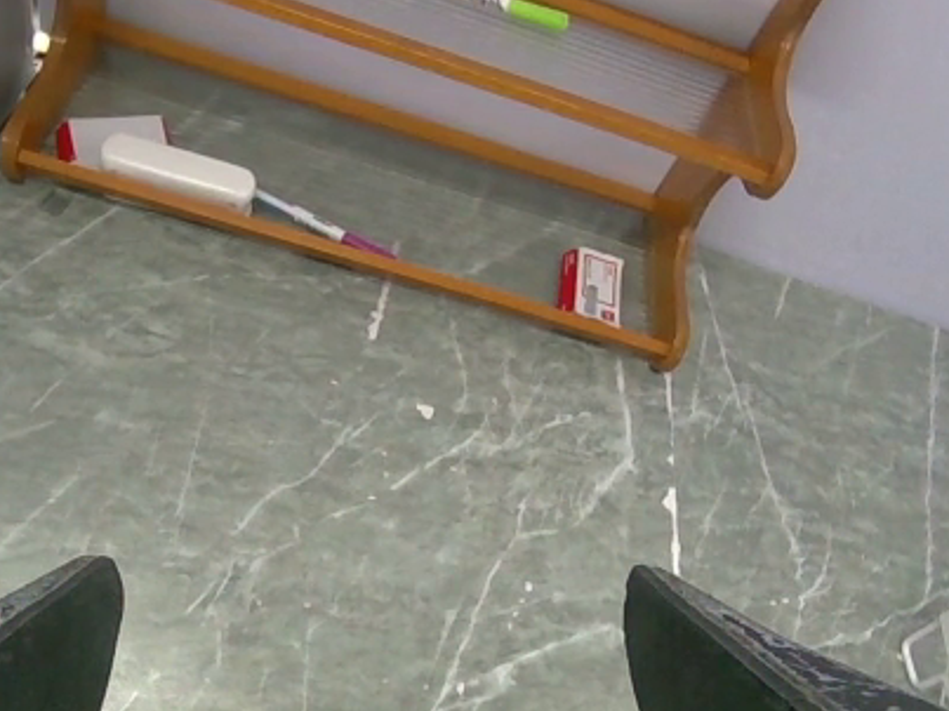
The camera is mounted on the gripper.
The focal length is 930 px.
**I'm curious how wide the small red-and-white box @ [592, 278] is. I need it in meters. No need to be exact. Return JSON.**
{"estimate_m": 0.04}

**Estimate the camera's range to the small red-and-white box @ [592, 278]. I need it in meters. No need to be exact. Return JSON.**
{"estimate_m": 0.69}

